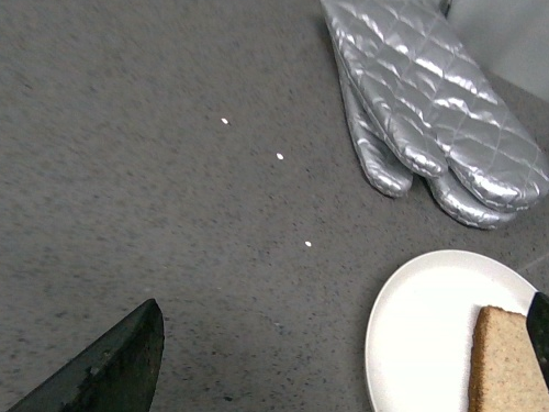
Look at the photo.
Q: Determine if the end effector, advanced 300 mm along its pointing direction, would still be short of the plate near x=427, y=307. (yes/no)
A: no
Q: What's the left-right separation from the fingertips to the plate in mm?
A: right 91
